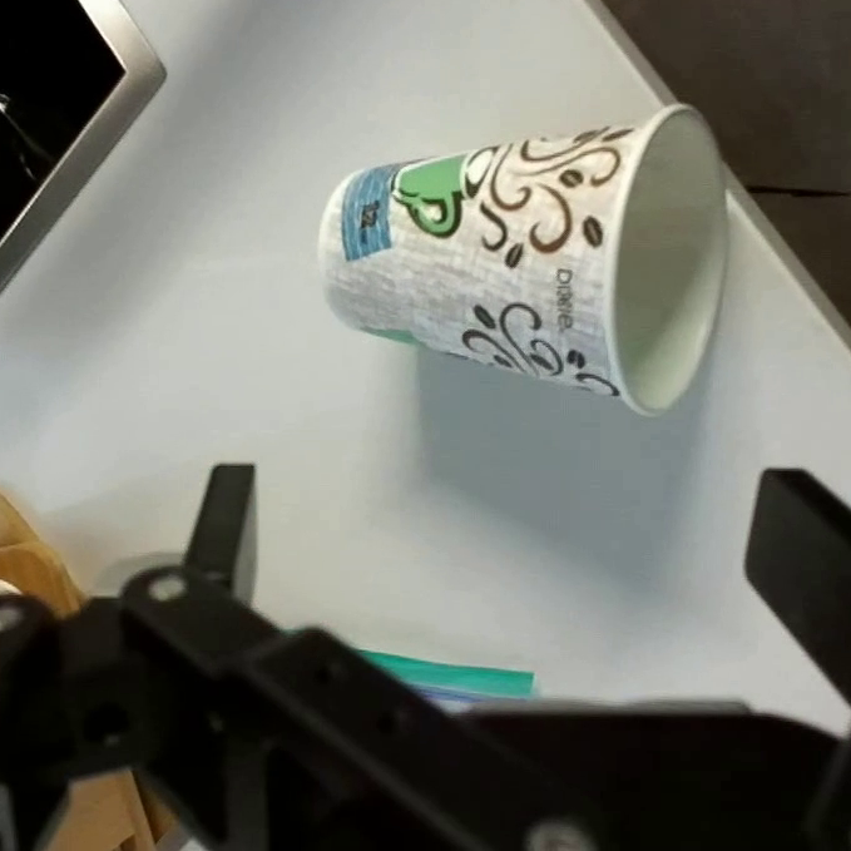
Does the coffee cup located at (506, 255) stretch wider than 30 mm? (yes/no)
Yes.
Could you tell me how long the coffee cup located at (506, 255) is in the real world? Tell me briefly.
around 125 mm
